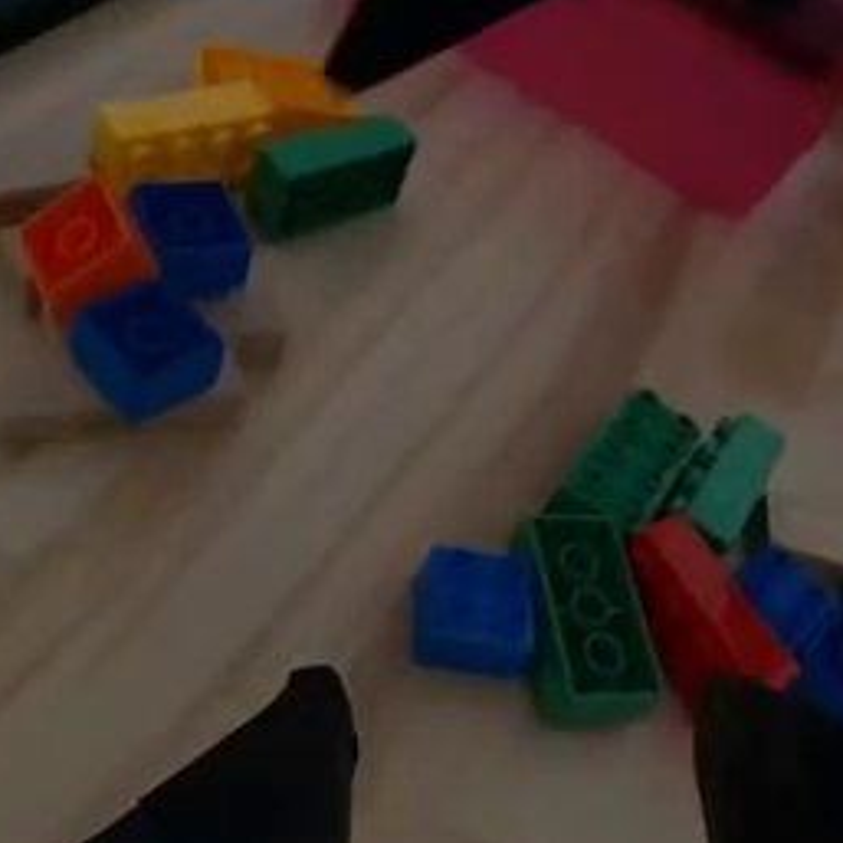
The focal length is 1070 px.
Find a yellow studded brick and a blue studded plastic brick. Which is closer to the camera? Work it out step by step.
Yellow studded brick: at (185, 136), depth ≈ 37.3 cm
Blue studded plastic brick: at (201, 241), depth ≈ 33.8 cm
Comparison: 33.8 < 37.3
Closer: blue studded plastic brick
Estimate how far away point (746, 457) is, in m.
0.371
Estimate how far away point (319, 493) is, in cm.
34.5
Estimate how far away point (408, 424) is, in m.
0.373
